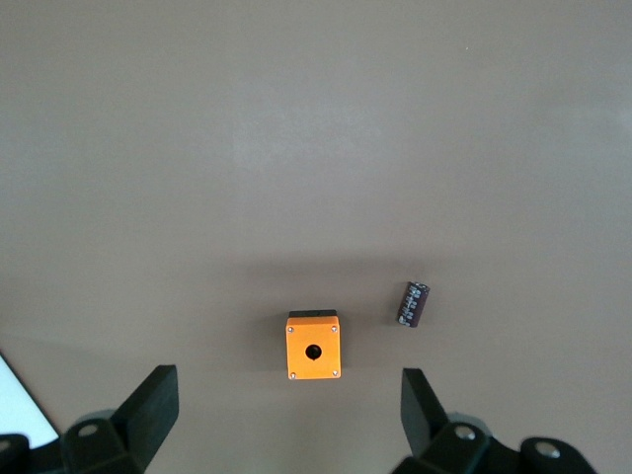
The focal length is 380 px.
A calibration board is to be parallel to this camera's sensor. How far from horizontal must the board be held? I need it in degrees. Approx. 7 deg
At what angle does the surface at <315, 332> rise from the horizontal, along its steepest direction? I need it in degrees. Approx. 7 deg
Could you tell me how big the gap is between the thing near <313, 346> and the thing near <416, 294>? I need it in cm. Approx. 9 cm
